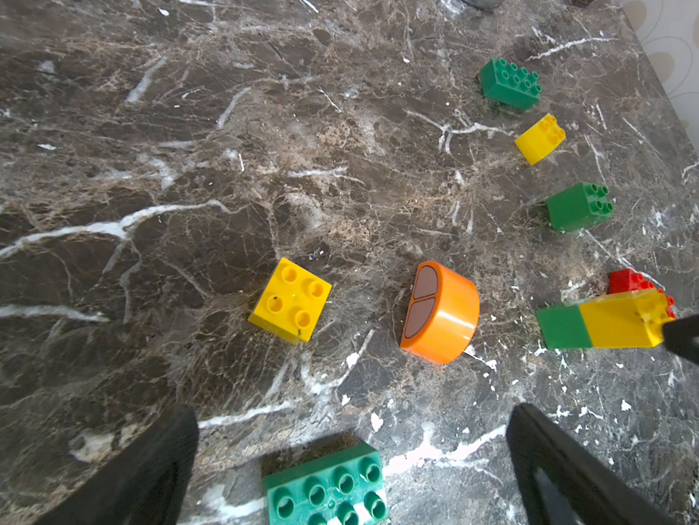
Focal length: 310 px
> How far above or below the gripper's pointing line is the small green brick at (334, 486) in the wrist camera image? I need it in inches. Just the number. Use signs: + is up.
-3.7
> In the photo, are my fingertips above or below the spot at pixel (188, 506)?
above
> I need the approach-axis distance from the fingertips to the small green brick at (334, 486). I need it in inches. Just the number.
1.2
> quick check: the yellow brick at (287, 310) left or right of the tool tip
left
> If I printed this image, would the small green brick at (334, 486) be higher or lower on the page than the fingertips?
lower
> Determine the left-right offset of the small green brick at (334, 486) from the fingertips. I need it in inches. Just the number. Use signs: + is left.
0.3
